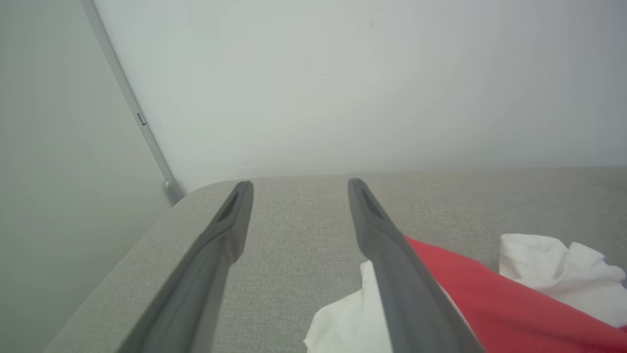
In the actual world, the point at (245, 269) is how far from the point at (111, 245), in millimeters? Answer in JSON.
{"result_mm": 515}
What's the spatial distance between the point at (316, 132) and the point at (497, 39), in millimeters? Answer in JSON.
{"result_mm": 445}
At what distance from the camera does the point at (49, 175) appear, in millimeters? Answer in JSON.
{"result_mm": 456}
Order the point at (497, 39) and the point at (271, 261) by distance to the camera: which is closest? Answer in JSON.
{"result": "point at (271, 261)"}
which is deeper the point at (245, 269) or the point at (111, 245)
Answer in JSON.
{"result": "point at (111, 245)"}
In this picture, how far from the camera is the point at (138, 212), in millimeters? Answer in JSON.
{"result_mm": 672}
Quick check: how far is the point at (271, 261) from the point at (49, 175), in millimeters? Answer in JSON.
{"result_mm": 516}
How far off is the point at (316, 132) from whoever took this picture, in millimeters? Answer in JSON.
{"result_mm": 648}
